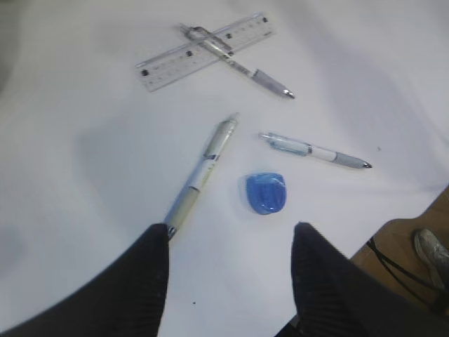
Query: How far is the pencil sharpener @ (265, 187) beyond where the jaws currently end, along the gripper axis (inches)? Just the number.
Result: 7.8
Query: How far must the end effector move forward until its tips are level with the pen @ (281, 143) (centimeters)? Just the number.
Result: 24.5
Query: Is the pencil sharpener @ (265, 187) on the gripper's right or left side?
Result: right
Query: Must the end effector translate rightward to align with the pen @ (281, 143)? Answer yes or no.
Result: yes
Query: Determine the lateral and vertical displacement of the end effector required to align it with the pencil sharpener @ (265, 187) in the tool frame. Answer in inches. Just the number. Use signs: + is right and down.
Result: 1.4, 2.9
